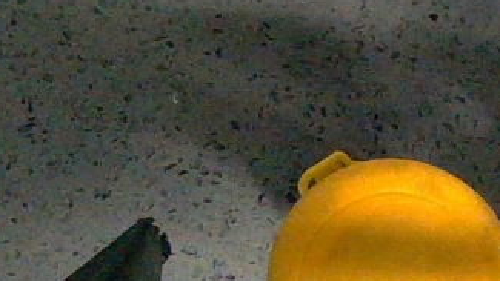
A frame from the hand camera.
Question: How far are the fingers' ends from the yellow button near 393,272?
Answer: That's about 12 millimeters.

